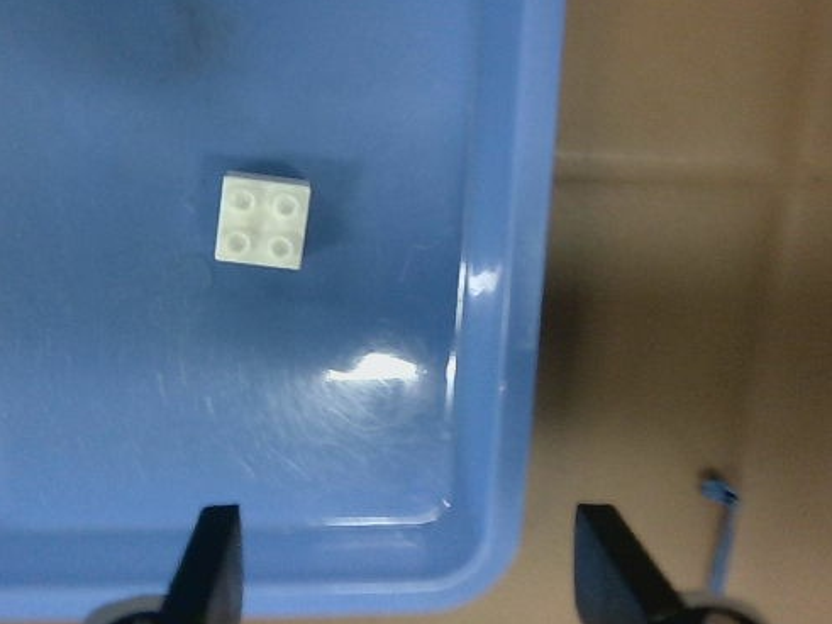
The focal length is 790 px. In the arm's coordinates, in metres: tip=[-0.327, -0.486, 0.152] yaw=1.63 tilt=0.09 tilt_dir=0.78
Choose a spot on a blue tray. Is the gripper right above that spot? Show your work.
Blue tray: at (68, 31)
Going straight down, the gripper lands at: (362, 318)
Gap right in the picture ≈ -0.107 m
Gap up in the picture ≈ 0.115 m
Picture right, in the arm's axes = (cos(yaw), sin(yaw)) = (cos(1.63), sin(1.63)) = (-0.059, 0.998)
Picture up, in the arm's axes = (-sin(yaw), cos(yaw)) = (-0.998, -0.059)
Move = gap right × picture right + gap up × picture up = -0.107 × (-0.059, 0.998) + 0.115 × (-0.998, -0.059) = (-0.108, -0.114) m
Goal = tip + move = (-0.327, -0.486) + (-0.108, -0.114) = (-0.435, -0.600) m
Length of the move = √((-0.108)² + (-0.114)²) = 0.157 m
Lined up (within 0.02 m)? 0.157 ≥ 0.02, so no
